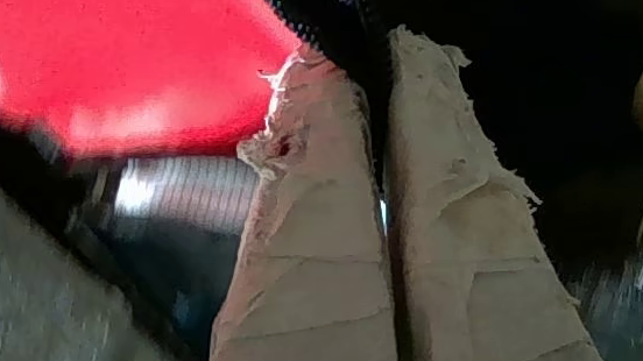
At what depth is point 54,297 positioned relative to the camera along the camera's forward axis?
2.176 ft

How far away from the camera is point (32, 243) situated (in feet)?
2.17

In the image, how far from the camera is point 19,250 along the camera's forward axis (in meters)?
0.66

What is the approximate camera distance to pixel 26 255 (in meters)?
0.66
